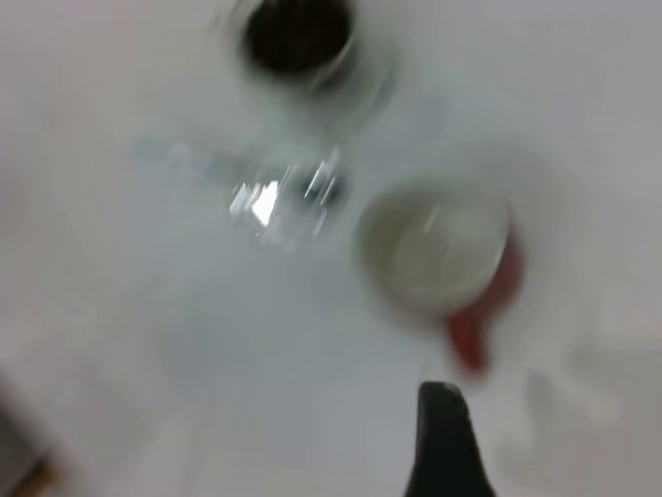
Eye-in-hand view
The scene depth at pixel (323, 17) is 38 cm.
Taking depth into account, the cup lid located at (284, 201) and pixel (257, 310) are 8 cm apart.
The depth of the cup lid located at (284, 201) is 44 cm.
The z-distance from the camera to pixel (194, 213) is 46 cm.
